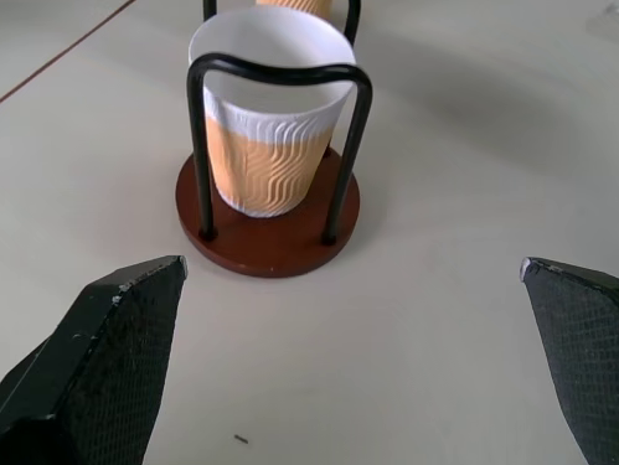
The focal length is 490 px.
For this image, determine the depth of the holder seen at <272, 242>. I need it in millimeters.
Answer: around 262 millimeters
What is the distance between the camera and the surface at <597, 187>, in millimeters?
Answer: around 326 millimeters
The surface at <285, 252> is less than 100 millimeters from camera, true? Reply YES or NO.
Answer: NO
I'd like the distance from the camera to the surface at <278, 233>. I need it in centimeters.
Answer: around 26.5 centimeters
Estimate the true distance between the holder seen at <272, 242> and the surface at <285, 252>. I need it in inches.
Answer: around 0.4 inches
